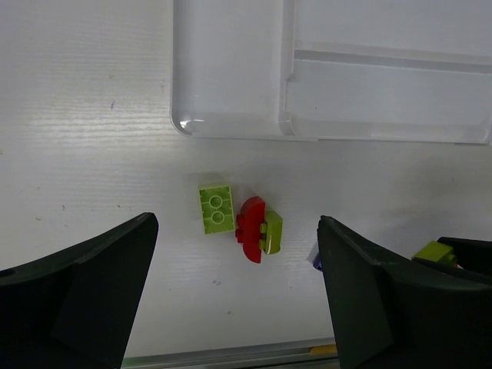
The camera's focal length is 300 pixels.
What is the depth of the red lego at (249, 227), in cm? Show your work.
Actual size ≈ 6.0 cm
Endpoints: (247, 256), (253, 197)
Size in the image = √((253 - 247)² + (256 - 197)²) = 59 px
Depth = focal length · actual size / size in the image = 300 · 6.0 / 59 = 30.5 cm
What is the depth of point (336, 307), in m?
0.116
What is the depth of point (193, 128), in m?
0.299
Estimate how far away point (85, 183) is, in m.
0.292
